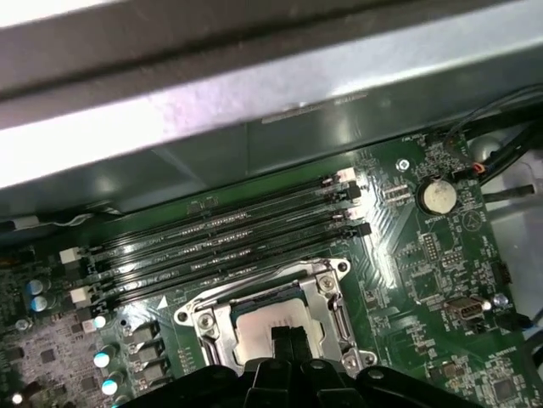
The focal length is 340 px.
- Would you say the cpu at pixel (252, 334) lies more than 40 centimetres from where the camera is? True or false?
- False.
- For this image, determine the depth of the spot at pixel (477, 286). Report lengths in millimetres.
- About 200 millimetres.
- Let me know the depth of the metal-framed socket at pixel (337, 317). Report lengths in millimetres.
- About 187 millimetres.
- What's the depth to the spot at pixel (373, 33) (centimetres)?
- About 4.5 centimetres.
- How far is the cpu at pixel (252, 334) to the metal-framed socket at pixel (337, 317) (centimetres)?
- About 4.8 centimetres.
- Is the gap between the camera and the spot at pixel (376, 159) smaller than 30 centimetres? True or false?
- True.
